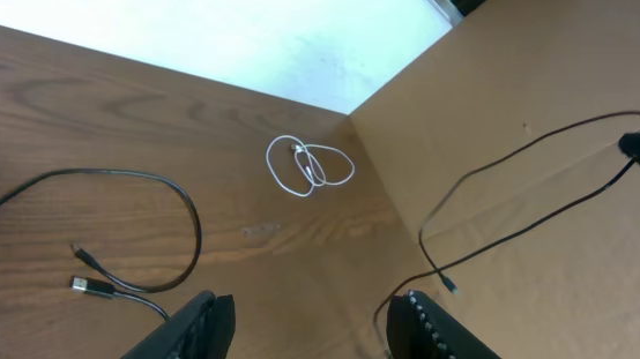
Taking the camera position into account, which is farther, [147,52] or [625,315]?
[625,315]

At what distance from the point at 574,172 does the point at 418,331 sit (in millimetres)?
845

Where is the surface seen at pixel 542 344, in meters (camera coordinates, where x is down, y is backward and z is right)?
(0.349, -0.794, 0.469)

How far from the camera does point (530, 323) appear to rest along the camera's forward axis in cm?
80.9

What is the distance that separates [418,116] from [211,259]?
0.668 m

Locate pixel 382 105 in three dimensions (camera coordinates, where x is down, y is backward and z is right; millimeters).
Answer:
(-201, -1026, 171)

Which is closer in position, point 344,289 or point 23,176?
point 23,176

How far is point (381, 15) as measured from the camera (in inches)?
29.63

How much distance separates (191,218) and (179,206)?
0.076ft

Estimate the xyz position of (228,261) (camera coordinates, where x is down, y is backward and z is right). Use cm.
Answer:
(11.3, -51.4, -12.7)

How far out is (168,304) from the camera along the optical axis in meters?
0.421

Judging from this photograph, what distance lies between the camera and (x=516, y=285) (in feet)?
2.719

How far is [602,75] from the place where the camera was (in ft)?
2.413

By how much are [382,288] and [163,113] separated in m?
0.522

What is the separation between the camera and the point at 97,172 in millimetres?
439

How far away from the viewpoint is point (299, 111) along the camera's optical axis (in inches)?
35.09

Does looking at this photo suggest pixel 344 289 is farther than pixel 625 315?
No

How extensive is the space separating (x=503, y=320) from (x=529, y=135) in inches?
16.25

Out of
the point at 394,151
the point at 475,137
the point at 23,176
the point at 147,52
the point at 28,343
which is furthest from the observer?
the point at 394,151

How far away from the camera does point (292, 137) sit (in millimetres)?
800

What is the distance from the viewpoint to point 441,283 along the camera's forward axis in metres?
0.931

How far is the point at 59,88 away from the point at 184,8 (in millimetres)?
203

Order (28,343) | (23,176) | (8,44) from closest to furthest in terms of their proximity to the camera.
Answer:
(28,343) < (23,176) < (8,44)
